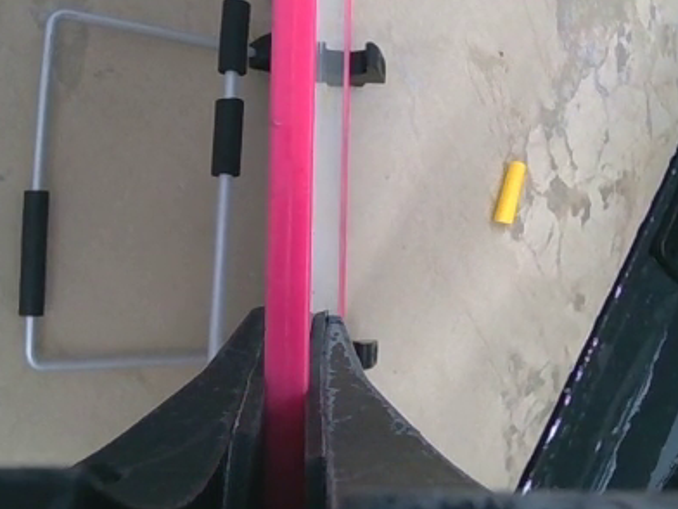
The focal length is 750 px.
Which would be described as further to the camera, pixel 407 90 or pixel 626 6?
pixel 626 6

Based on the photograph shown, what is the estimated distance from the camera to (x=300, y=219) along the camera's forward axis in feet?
0.339

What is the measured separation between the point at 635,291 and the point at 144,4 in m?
0.400

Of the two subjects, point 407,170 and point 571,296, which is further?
point 571,296

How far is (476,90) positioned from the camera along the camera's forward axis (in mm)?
458

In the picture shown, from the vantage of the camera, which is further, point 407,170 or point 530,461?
point 530,461

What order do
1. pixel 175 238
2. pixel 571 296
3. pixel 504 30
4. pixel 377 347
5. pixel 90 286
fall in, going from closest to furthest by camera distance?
pixel 90 286 < pixel 175 238 < pixel 377 347 < pixel 504 30 < pixel 571 296

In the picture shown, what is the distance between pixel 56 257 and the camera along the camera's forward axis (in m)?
0.320

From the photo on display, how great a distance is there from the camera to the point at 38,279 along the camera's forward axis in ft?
1.025

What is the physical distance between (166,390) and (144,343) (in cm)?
2.5

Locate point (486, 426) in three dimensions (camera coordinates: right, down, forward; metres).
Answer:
(0.092, 0.107, 0.471)

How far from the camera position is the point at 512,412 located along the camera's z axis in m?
0.485

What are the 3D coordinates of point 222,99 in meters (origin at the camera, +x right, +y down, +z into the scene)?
(-0.056, -0.074, 0.350)

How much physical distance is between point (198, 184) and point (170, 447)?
0.284m

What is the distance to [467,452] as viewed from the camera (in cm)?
46.3

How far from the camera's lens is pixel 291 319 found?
0.339ft

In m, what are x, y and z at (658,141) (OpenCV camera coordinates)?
(0.246, -0.088, 0.568)

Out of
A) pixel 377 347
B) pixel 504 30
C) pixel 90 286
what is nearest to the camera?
pixel 90 286

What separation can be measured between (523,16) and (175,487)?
469 mm

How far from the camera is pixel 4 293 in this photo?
1.014ft

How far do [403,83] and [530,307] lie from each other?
0.564ft

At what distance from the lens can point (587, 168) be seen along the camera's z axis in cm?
52.0

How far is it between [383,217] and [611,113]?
224mm
